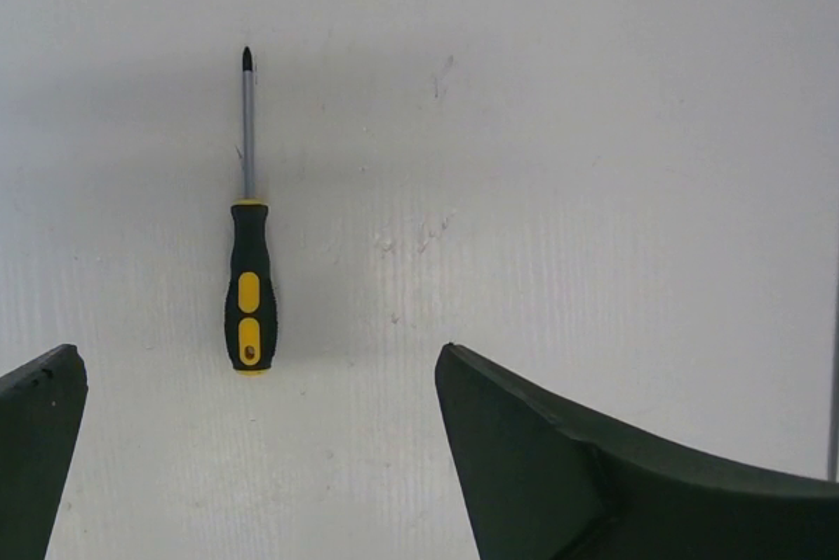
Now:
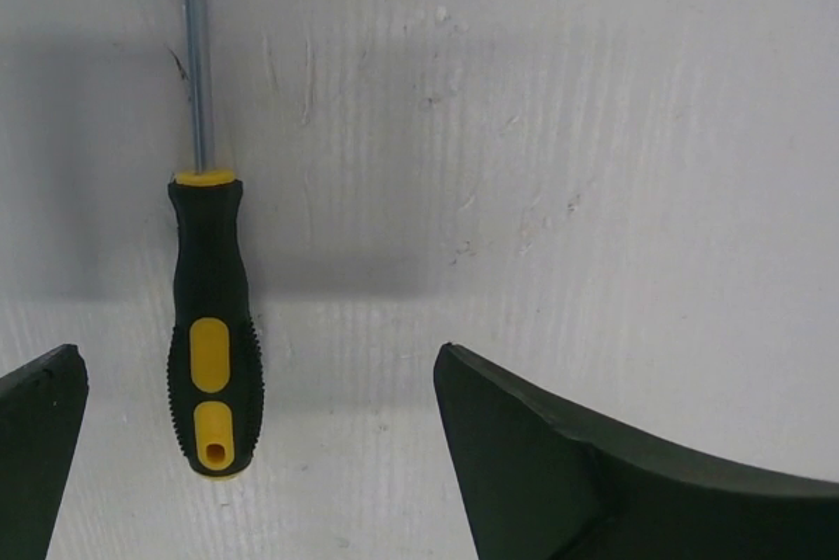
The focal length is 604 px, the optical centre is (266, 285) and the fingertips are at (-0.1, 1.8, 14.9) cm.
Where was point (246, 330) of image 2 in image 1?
[269, 285]
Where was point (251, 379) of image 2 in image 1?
[271, 313]
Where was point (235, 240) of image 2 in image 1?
[263, 236]
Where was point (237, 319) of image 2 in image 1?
[264, 276]
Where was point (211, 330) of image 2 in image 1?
[250, 279]
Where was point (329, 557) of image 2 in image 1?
[319, 465]
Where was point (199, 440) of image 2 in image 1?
[241, 342]
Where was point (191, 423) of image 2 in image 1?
[236, 331]
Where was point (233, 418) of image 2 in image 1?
[260, 332]
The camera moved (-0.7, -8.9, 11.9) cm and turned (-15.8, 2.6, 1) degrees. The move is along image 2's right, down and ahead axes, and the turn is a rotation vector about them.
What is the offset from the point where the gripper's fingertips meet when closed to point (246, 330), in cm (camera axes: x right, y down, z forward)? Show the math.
In image 1: (269, 285)
Lens distortion: small
Corrected for the turn = (269, 285) rotated by (15.8, -2.6, -1) degrees = (239, 114)
Disparity in y = 114 - 330 = -216 px
Pixels from centre = 114 - 285 = -171 px
Depth = (focal length * move down - pixels from centre * move ahead) / disparity = (604 * (-8.9) - (-171) * 11.9) / (-216) = (-5375.6 - (-2034.9)) / (-216) = -3340.7 / (-216) = 15.5 cm
Right of the camera = (x - centre x) * depth / focal length = (246 - 266) * 15.5 / 604 = -0.5 cm
Down from the camera = (y - centre y) * depth / focal length = (330 - 285) * 15.5 / 604 = 1.2 cm
From the fingertips = (right, down, depth) - fingertips = (-0.5, 1.2, 15.5) - (-0.1, 1.8, 14.9) = (-0.4, -0.6, 0.6) cm
Is that point where the fingertips would close? maybe
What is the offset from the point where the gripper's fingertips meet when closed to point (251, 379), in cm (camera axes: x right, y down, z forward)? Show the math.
In image 1: (271, 313)
Lens distortion: small
Corrected for the turn = (271, 313) rotated by (15.8, -2.6, -1) degrees = (242, 144)
Disparity in y = 144 - 379 = -235 px
Pixels from centre = 144 - 285 = -141 px
Depth = (focal length * move down - pixels from centre * move ahead) / disparity = (604 * (-8.9) - (-141) * 11.9) / (-235) = (-5375.6 - (-1677.9)) / (-235) = -3697.7 / (-235) = 15.7 cm
Right of the camera = (x - centre x) * depth / focal length = (251 - 266) * 15.7 / 604 = -0.4 cm
Down from the camera = (y - centre y) * depth / focal length = (379 - 285) * 15.7 / 604 = 2.4 cm
From the fingertips = (right, down, depth) - fingertips = (-0.4, 2.4, 15.7) - (-0.1, 1.8, 14.9) = (-0.3, 0.6, 0.8) cm
Is that point where the fingertips would close? maybe
